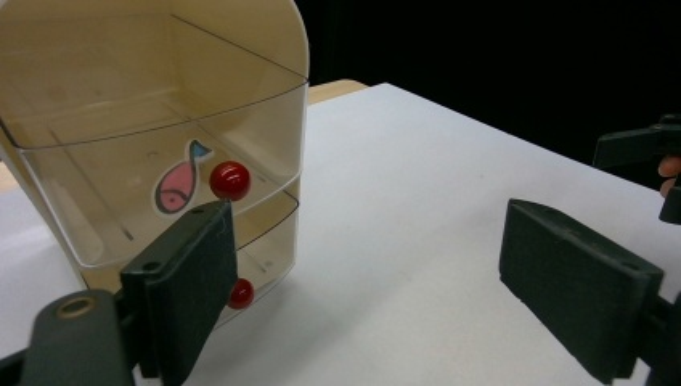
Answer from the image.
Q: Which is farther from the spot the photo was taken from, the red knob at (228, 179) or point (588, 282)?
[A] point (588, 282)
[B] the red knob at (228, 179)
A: B
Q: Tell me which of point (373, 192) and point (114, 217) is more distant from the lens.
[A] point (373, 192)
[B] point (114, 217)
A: A
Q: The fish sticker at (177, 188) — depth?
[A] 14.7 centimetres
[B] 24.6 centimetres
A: A
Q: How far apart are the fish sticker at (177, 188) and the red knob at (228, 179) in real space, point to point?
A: 2.3 centimetres
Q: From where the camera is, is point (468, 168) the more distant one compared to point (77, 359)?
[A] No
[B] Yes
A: B
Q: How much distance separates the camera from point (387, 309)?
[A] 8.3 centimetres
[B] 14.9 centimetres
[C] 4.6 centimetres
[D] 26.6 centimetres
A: D
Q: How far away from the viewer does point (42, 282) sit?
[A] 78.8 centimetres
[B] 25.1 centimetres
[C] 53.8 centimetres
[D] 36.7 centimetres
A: B
